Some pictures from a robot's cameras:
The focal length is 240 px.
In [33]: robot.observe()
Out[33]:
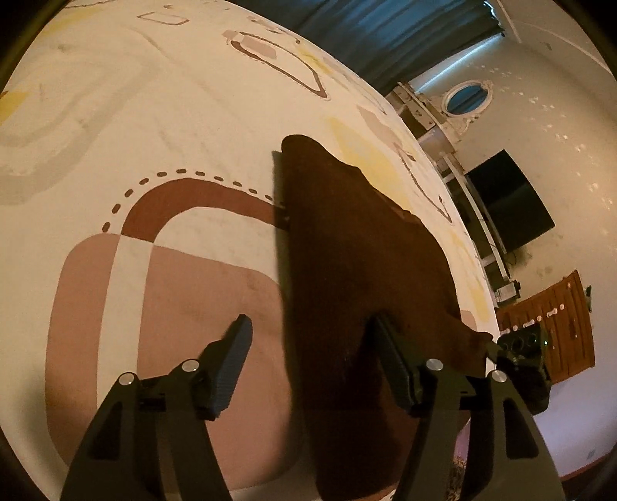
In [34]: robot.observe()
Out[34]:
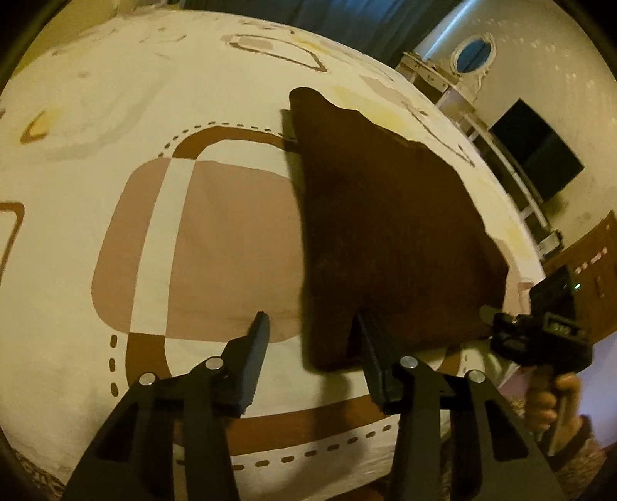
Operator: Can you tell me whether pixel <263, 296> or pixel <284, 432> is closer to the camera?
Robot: pixel <284, 432>
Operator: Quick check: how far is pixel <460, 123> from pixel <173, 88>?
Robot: 2.257 metres
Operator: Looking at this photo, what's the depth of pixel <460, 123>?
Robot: 1.539 metres
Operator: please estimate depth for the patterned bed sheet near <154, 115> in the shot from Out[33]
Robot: 0.124 metres
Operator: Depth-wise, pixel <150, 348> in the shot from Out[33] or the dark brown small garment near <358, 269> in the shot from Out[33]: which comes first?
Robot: pixel <150, 348> in the shot from Out[33]
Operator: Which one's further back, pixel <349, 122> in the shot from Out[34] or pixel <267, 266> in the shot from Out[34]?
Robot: pixel <349, 122> in the shot from Out[34]
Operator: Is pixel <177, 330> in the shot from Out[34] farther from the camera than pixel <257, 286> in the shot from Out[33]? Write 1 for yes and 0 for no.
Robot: 0
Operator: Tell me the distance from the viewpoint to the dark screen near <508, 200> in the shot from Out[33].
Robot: 1.316 metres
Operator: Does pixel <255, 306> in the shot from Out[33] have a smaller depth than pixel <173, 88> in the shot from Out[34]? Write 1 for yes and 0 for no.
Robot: 1
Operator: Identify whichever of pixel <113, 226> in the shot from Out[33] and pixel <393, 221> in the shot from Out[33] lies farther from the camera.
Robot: pixel <393, 221> in the shot from Out[33]
